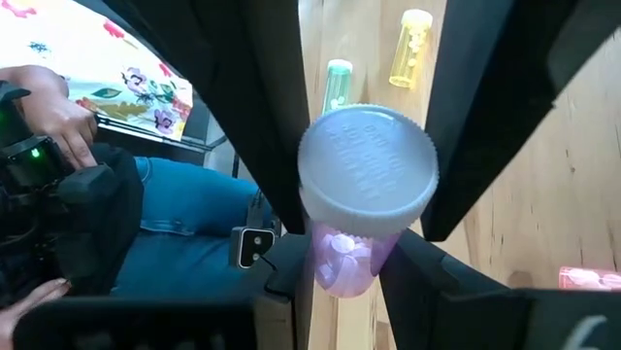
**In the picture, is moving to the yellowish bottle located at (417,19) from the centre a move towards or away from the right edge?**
towards

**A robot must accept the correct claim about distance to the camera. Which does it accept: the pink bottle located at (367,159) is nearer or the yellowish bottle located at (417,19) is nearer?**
the pink bottle is nearer

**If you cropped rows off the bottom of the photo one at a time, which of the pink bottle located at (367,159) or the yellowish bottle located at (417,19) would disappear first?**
the pink bottle

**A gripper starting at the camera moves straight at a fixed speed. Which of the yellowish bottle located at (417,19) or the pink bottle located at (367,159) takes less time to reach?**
the pink bottle

